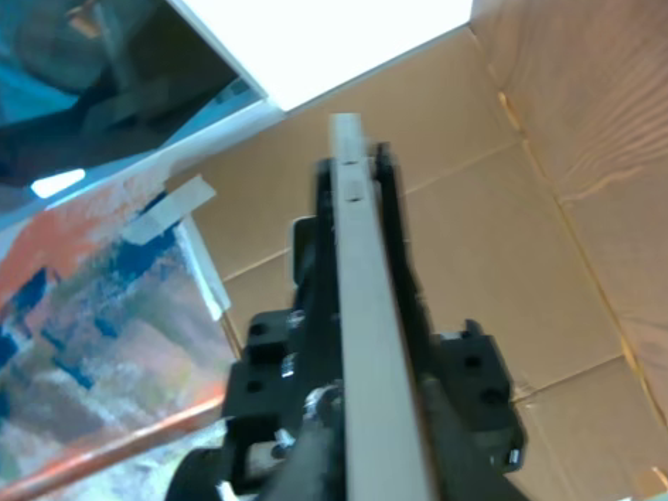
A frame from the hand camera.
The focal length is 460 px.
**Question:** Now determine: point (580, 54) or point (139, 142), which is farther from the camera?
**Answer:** Point (139, 142).

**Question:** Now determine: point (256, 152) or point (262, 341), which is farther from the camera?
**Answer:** Point (256, 152).

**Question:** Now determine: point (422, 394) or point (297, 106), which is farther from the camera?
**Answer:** Point (297, 106).

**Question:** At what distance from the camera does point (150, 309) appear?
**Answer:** ~83.7 cm.

